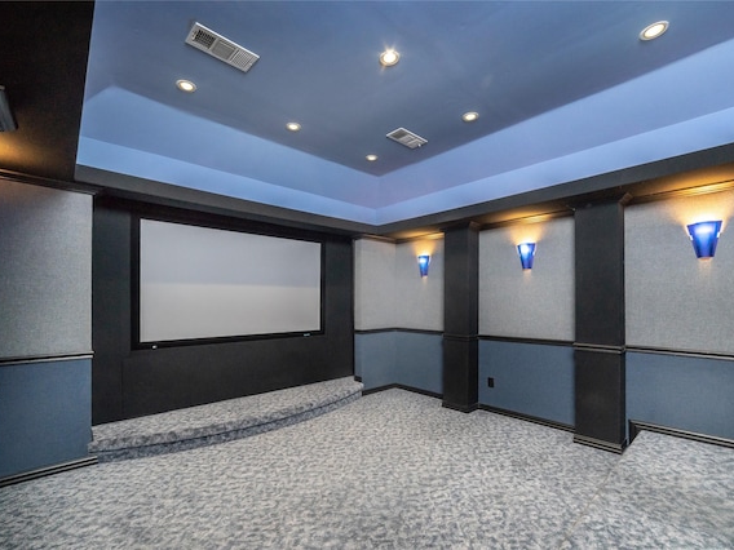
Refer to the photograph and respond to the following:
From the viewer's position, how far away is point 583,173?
372 cm

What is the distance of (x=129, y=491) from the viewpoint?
9.12ft

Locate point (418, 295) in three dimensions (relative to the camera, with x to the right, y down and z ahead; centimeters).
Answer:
(83, 32, 586)

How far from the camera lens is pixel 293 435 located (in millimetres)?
3904

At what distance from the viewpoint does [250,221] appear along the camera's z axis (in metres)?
4.84

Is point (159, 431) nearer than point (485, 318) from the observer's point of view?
Yes

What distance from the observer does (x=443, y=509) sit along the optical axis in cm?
253

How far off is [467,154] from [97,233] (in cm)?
409

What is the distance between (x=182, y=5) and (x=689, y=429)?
5168 mm

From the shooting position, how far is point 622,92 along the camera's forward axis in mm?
2960

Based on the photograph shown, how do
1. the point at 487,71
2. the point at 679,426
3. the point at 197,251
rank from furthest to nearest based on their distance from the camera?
the point at 197,251 > the point at 679,426 > the point at 487,71

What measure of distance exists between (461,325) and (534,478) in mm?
2126

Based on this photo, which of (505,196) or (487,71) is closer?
(487,71)

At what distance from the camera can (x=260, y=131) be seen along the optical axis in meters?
3.67

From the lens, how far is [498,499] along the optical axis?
265 cm

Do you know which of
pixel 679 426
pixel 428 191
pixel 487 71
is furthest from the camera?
pixel 428 191

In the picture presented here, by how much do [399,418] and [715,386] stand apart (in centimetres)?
306

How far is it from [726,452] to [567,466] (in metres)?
1.32

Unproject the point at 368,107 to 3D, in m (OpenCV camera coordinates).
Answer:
(0.02, -1.50, 3.24)

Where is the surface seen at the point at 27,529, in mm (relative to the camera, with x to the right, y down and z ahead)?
(-2179, 1639, 2317)

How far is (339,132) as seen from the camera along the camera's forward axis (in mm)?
3725

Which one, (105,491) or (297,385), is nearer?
(105,491)

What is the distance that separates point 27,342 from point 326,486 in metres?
2.76
